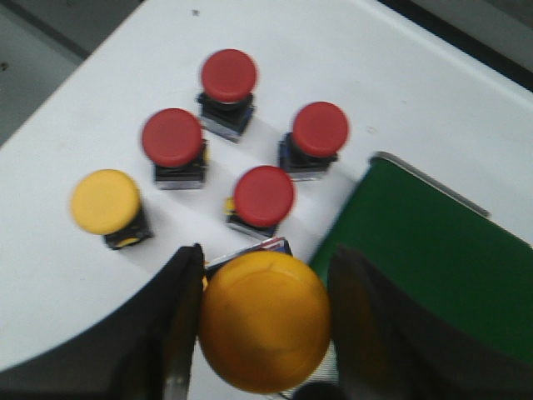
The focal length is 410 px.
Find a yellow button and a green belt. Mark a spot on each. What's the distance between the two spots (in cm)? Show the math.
Yellow button: at (265, 321), depth ≈ 11.0 cm
Green belt: at (432, 250), depth ≈ 24.9 cm
Difference across the image ≈ 10.1 cm
Depth difference = 24.9 - 11.0 = 13.9 cm
Total distance = sqrt(difference across the image^2 + depth difference^2) = sqrt(10.1^2 + 13.9^2) = 17.2 cm
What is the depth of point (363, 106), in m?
0.35
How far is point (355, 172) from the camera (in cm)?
33.3
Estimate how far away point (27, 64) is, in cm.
105.7
